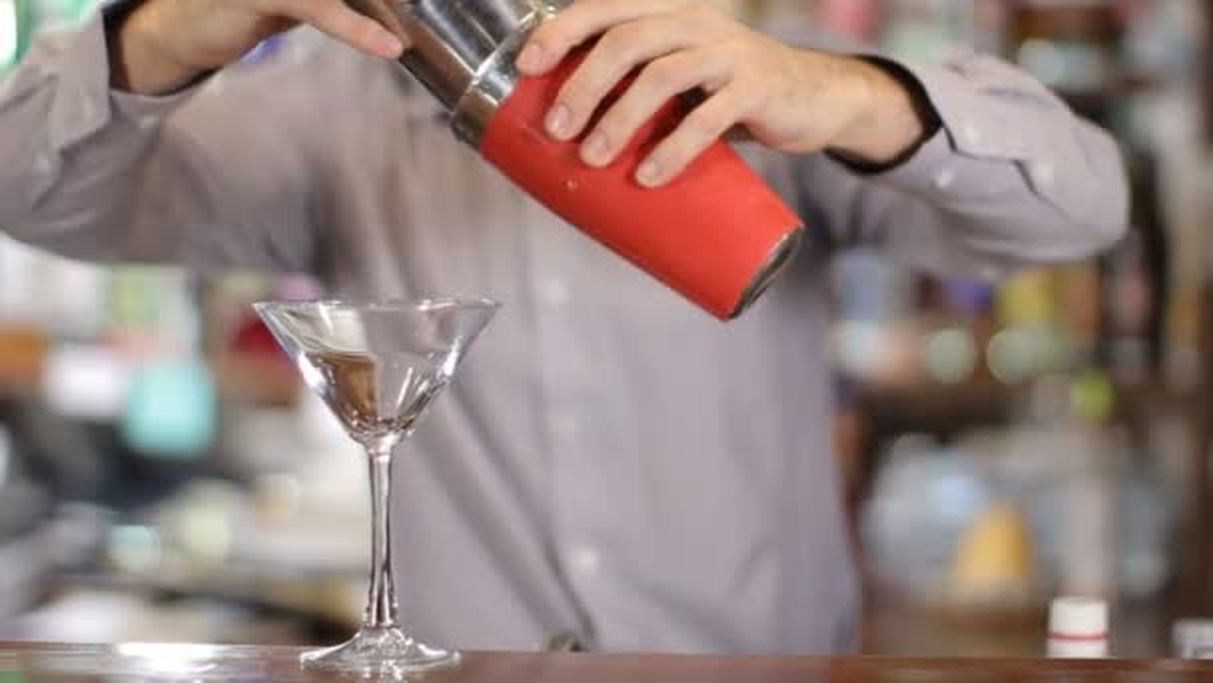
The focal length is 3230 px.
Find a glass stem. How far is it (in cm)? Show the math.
Position in the image: (380, 544)
Endpoints: (380, 448), (382, 628)
Apparent size = sqrt((382 - 380)**2 + (628 - 448)**2) = 180 px
Physical size ~ 8.8 cm
Depth = focal length * physical size / apparent size = 3230 * 8.8 / 180 = 157.9 cm
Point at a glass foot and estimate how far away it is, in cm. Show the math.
Position in the image: (380, 656)
Endpoints: (300, 658), (457, 654)
Apparent size = sqrt((457 - 300)**2 + (658 - 654)**2) = 157 px
Physical size ~ 7.6 cm
Depth = focal length * physical size / apparent size = 3230 * 7.6 / 157 = 156.4 cm
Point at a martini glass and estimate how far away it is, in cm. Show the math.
Position in the image: (378, 416)
Endpoints: (378, 304), (382, 672)
Apparent size = sqrt((382 - 378)**2 + (672 - 304)**2) = 368 px
Physical size ~ 18.0 cm
Depth = focal length * physical size / apparent size = 3230 * 18.0 / 368 = 158.0 cm
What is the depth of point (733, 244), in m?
1.614
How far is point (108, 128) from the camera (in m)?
1.861
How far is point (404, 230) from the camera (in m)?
2.115
